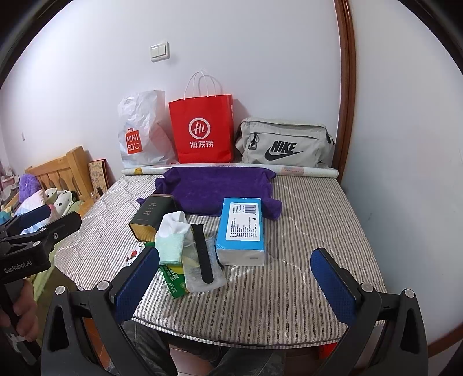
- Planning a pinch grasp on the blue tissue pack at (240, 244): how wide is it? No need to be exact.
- Around 89 millimetres
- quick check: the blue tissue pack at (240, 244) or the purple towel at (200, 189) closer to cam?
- The blue tissue pack
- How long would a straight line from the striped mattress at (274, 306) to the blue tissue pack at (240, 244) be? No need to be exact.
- Around 132 millimetres
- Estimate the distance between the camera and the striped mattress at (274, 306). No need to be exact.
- Around 270 millimetres
